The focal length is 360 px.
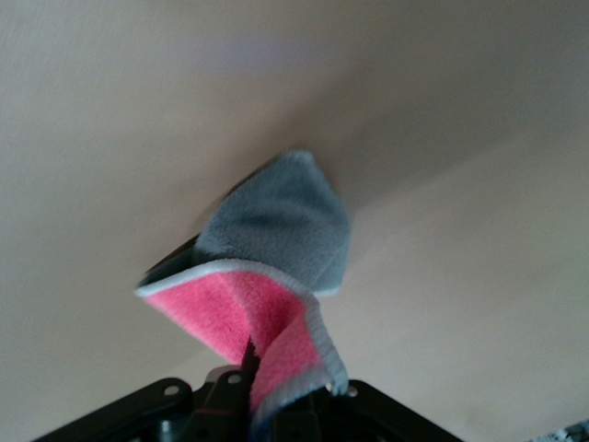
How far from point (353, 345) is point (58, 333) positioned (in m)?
0.23

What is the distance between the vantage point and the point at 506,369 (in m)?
0.40

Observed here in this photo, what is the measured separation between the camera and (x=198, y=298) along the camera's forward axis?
0.18 meters

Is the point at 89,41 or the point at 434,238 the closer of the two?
the point at 89,41

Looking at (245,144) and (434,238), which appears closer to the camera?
(245,144)

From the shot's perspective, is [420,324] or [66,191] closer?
[66,191]

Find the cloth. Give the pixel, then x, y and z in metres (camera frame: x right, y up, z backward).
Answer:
[268,267], at (-0.012, -0.019, -0.150)

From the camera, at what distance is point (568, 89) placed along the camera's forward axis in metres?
0.19

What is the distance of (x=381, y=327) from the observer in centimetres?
30.5

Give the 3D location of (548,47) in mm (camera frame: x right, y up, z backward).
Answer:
(126, 88, -177)

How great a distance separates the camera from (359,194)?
21.5cm

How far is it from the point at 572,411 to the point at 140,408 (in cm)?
65.5

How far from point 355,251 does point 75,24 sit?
0.630 ft

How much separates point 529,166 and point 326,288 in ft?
0.49

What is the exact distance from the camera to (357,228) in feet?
0.76

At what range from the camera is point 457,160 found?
0.691ft

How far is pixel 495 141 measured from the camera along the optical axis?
8.14 inches

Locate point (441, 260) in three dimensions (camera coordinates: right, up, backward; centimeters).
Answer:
(10.7, -2.8, -26.4)
